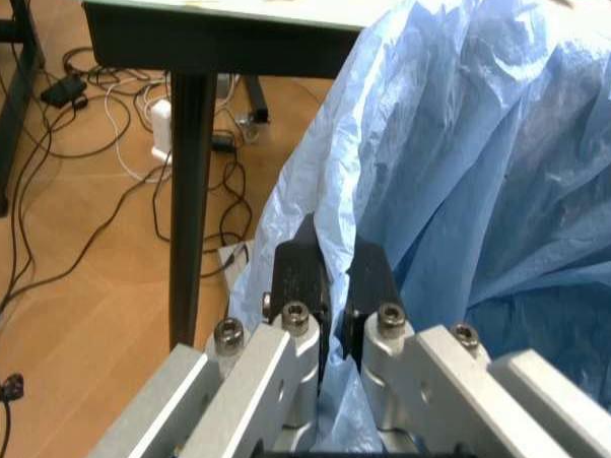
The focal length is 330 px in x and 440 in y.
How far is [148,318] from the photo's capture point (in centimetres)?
90.9

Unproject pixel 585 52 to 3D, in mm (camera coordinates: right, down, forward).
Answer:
(122, -57, 145)

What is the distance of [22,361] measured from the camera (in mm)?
781

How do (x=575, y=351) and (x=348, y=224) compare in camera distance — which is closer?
(x=348, y=224)

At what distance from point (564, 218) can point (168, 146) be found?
123.8cm

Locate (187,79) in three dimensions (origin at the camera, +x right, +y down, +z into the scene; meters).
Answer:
(-0.120, -0.114, 0.331)

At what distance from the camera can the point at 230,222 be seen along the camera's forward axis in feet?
3.821

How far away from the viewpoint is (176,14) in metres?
0.253

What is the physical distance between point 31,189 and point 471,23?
52.65 inches

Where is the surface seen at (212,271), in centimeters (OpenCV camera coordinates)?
(-29.1, 10.0, 102.8)

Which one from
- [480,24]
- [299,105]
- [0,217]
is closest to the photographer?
[480,24]

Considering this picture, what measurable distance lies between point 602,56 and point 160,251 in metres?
1.073

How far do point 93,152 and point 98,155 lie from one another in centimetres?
2.3

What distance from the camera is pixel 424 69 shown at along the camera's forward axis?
0.451ft

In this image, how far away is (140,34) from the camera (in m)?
0.254

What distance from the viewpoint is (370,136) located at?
125 millimetres

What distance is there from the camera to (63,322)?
85.2 centimetres

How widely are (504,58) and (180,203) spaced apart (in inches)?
14.39

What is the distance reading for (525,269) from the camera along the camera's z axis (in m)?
0.200

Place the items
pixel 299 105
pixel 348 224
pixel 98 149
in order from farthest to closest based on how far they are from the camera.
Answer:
pixel 299 105 > pixel 98 149 > pixel 348 224

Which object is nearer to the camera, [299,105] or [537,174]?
[537,174]

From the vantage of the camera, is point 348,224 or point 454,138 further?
point 454,138

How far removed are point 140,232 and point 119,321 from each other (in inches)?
10.01
